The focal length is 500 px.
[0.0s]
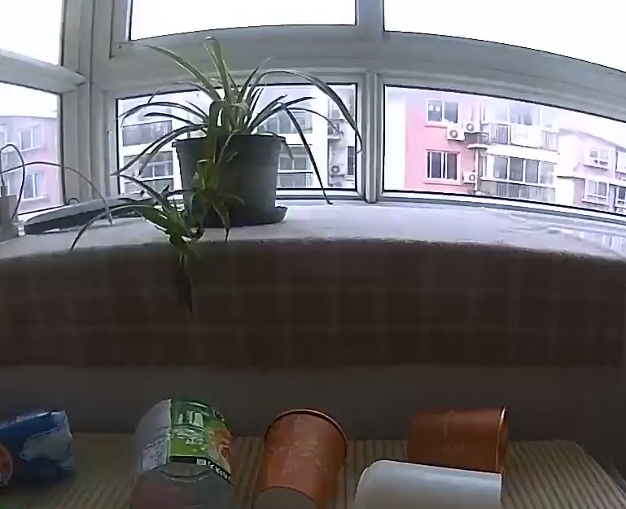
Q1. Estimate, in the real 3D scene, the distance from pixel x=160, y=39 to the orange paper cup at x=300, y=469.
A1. 1183 mm

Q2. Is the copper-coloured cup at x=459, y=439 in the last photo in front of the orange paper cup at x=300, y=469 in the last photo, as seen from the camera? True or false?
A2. false

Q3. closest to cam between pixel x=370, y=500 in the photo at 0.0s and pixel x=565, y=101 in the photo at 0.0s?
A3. pixel x=370, y=500 in the photo at 0.0s

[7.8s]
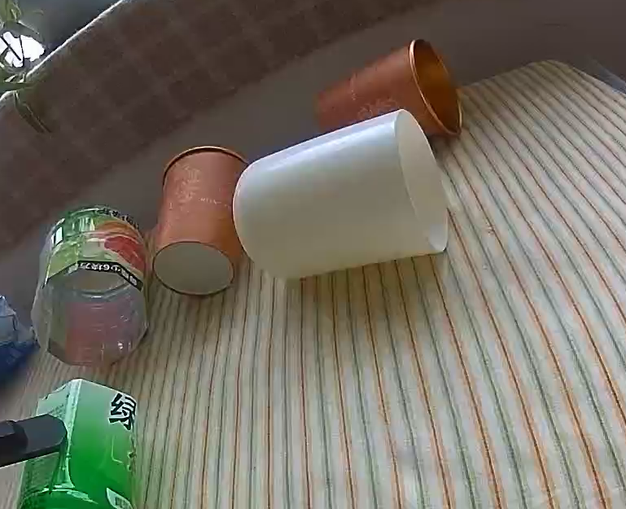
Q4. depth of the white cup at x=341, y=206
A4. 231 mm

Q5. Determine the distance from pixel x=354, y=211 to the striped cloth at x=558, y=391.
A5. 118 mm

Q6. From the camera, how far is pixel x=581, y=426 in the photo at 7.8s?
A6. 154 mm

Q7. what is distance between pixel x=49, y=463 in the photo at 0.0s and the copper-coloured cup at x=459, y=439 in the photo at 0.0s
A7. 366 mm

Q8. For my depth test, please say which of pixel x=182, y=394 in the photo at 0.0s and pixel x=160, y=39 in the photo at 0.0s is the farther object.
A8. pixel x=160, y=39 in the photo at 0.0s

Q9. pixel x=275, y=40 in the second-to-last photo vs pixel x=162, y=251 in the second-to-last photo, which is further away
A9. pixel x=275, y=40 in the second-to-last photo

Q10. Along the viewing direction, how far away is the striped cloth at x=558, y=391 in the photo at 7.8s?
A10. 168 mm

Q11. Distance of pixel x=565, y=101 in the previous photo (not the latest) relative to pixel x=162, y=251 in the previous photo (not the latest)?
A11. 1212 mm

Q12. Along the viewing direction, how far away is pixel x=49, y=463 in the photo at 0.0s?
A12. 376 mm

